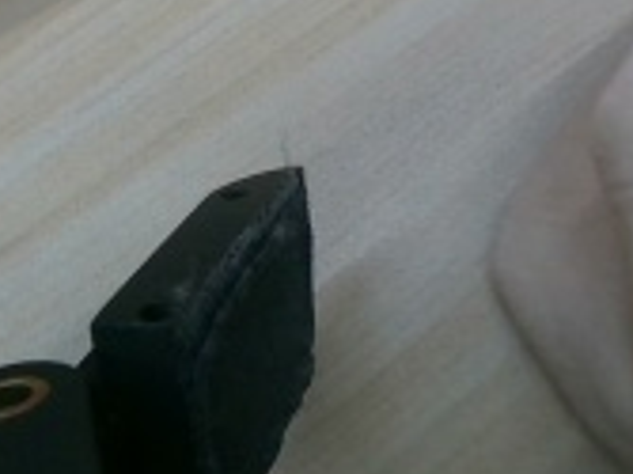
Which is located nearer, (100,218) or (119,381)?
(119,381)

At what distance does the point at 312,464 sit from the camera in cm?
11.0

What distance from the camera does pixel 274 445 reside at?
0.282ft

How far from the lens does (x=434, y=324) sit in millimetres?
113

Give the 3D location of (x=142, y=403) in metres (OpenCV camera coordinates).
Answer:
(-0.013, 0.013, 0.071)

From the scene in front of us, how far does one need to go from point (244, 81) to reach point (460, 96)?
0.03 meters

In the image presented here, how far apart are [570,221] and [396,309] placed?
2.7 cm

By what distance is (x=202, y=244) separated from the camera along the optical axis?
81 millimetres

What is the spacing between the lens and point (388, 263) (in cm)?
11.7

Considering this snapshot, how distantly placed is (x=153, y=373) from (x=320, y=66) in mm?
70

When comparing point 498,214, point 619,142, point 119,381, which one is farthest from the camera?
point 498,214

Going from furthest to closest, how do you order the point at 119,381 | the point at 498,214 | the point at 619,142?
the point at 498,214 → the point at 619,142 → the point at 119,381

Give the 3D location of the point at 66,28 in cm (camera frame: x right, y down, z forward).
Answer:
(-3.8, -3.3, 13.9)

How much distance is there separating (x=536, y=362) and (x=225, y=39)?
0.226 ft

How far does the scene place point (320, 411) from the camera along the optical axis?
112 millimetres

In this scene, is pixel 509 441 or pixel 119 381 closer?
pixel 119 381

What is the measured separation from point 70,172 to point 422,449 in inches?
2.57

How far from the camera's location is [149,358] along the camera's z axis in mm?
70

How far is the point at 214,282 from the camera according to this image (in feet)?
0.25

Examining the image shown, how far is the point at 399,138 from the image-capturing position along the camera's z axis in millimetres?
122

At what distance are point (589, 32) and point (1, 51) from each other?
92 millimetres

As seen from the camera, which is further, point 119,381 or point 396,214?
point 396,214

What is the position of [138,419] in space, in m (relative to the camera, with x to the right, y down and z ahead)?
(-0.014, 0.014, 0.072)
